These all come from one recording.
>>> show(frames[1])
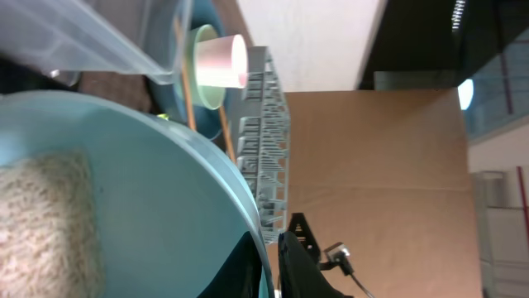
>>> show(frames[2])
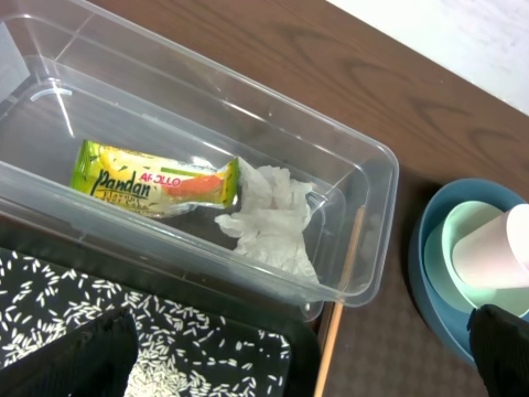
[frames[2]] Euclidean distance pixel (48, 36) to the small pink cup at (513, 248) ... 44 cm
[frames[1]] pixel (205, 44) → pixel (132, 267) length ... 32 cm
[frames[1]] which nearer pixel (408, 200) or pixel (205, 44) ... pixel (205, 44)
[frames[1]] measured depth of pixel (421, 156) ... 103 cm
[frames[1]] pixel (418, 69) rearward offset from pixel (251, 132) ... 45 cm
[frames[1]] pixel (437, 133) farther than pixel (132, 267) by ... 91 cm
